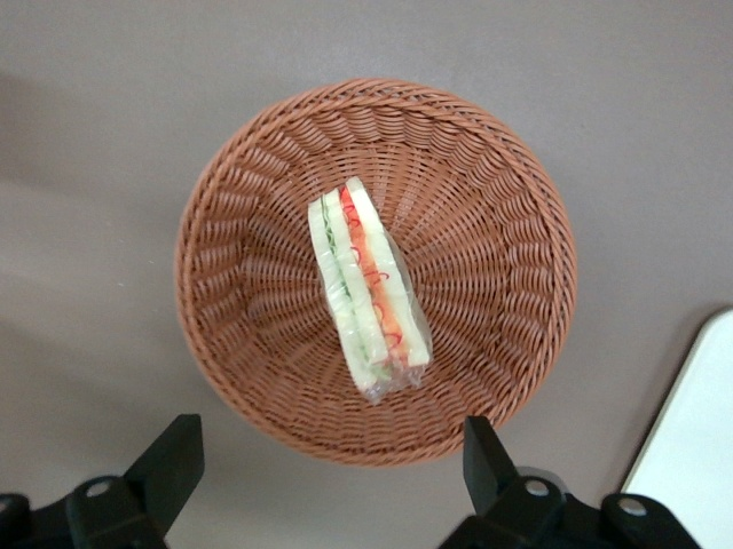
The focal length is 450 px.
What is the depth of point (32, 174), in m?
0.36
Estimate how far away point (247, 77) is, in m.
0.34
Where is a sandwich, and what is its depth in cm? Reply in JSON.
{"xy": [367, 293], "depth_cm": 28.0}
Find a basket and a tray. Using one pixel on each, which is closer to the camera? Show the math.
Basket: at (239, 206), depth ≈ 34.0 cm
Tray: at (699, 459), depth ≈ 40.8 cm
Comparison: 34.0 < 40.8
Answer: basket
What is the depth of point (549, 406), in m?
0.40
